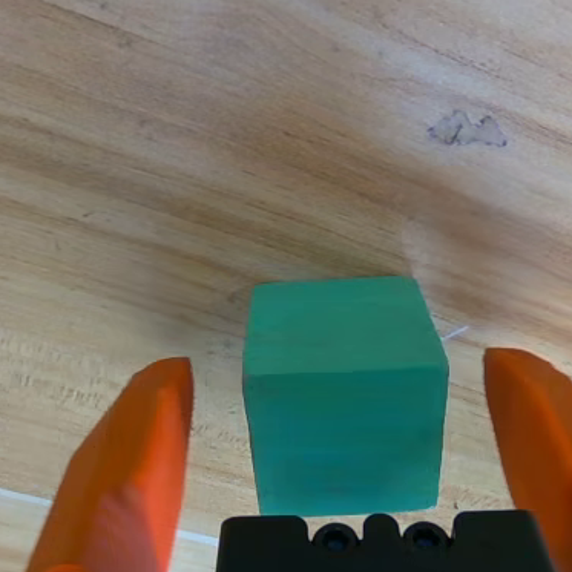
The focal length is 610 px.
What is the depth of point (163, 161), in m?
0.134
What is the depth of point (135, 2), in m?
0.117
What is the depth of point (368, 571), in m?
0.073
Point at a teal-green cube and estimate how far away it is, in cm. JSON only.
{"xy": [345, 371], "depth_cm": 11.3}
